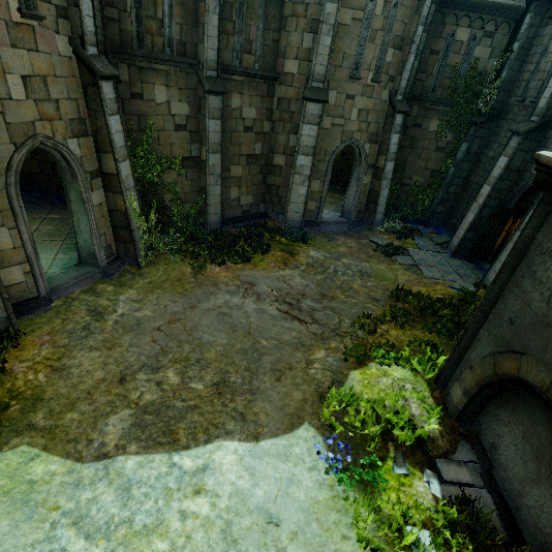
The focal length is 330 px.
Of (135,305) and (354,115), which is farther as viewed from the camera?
(354,115)

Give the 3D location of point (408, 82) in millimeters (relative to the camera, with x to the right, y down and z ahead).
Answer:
(5701, -8309, 14741)

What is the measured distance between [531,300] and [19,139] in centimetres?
1043

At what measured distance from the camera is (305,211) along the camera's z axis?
49.5 ft

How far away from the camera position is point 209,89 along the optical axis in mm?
11328

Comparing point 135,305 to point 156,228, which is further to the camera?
point 156,228

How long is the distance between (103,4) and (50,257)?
7.28 metres

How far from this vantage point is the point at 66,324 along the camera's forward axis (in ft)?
26.6

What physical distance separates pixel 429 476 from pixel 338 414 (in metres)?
1.90

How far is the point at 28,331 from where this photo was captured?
767 centimetres

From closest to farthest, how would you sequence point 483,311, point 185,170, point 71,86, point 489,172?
point 483,311, point 71,86, point 185,170, point 489,172

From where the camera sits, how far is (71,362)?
23.0 feet

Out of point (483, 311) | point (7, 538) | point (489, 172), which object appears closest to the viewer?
point (7, 538)

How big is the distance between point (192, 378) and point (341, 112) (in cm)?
1235

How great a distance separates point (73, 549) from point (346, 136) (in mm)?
15337

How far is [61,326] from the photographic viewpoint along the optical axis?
8.02m

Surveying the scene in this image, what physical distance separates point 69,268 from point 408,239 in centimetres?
1431

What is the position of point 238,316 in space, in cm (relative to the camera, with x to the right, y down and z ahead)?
(-106, 116, 919)

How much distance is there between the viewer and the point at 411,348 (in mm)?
8439

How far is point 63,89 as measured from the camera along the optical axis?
310 inches

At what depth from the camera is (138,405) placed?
630 centimetres

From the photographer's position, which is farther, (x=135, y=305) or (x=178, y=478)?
(x=135, y=305)

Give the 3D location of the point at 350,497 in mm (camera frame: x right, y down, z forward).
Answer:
(1214, 3610, 5256)
